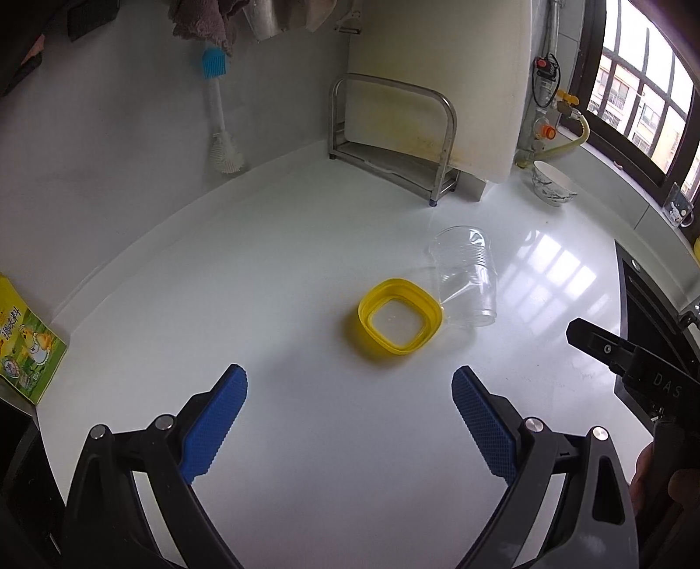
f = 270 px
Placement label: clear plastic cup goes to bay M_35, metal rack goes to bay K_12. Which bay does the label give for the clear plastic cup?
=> The label gives bay M_35 for the clear plastic cup.
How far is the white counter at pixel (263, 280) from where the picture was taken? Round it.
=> 28 centimeters from the camera.
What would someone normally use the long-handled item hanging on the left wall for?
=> scrubbing and cleaning
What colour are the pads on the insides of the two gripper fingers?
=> blue
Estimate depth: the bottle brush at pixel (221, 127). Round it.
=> I'd say 27 centimeters.
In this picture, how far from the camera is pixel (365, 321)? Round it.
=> About 25 centimeters.
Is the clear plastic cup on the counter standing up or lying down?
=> lying on its side
